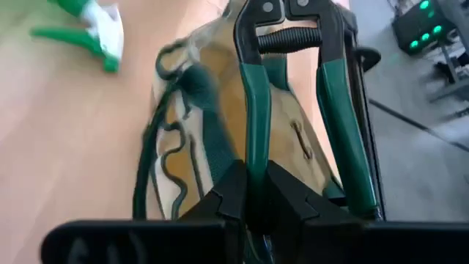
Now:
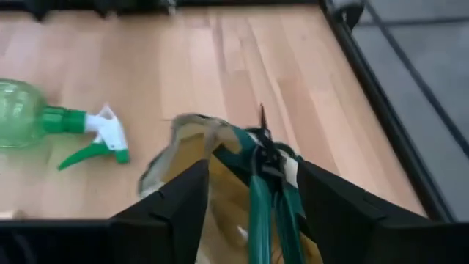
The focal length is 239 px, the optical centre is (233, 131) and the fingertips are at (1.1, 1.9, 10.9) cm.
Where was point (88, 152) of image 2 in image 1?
[76, 37]
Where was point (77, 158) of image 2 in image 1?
[60, 35]
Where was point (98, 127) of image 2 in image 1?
[97, 21]
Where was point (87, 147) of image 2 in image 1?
[77, 31]
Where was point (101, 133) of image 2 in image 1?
[98, 28]
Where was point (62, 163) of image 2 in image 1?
[39, 31]
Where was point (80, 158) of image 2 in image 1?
[64, 38]
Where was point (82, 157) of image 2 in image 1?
[67, 38]
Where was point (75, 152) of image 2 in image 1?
[60, 29]
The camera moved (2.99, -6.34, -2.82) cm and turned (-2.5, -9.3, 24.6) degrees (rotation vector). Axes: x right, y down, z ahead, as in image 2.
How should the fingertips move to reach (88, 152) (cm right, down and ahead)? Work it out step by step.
Match in image 1: (76, 37)
Lens distortion: small
Without the rotation = (76, 37) rotated by (2.5, 9.3, -24.6) degrees = (100, 95)
Parallax in y = 95 - 152 = -57 px
Pixels from centre = 95 - 131 = -36 px
Depth = (focal length · move down - pixels from centre · move ahead) / parallax = (239 · (-6.34) - (-36) · (-2.82)) / (-57) = (-1515.26 - 101.52) / (-57) = -1616.78 / (-57) = 28.4 cm
Right of the camera ≈ -17.4 cm
Down from the camera ≈ 2.6 cm
Offset = (right, down, depth) - fingertips = (-17.4, 2.6, 28.4) - (1.1, 1.9, 10.9) = (-18.5, 0.7, 17.5) cm
Would the fingertips close on that exact spot? no
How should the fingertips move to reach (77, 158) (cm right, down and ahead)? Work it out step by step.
Match in image 1: (60, 35)
Lens distortion: small
Without the rotation = (60, 35) rotated by (2.5, 9.3, -24.6) degrees = (88, 100)
Parallax in y = 100 - 158 = -58 px
Pixels from centre = 100 - 131 = -31 px
Depth = (focal length · move down - pixels from centre · move ahead) / parallax = (239 · (-6.34) - (-31) · (-2.82)) / (-58) = (-1515.26 - 87.42) / (-58) = -1602.68 / (-58) = 27.6 cm
Right of the camera ≈ -18.3 cm
Down from the camera ≈ 3.1 cm
Offset = (right, down, depth) - fingertips = (-18.3, 3.1, 27.6) - (1.1, 1.9, 10.9) = (-19.4, 1.2, 16.7) cm
Would the fingertips close on that exact spot? no
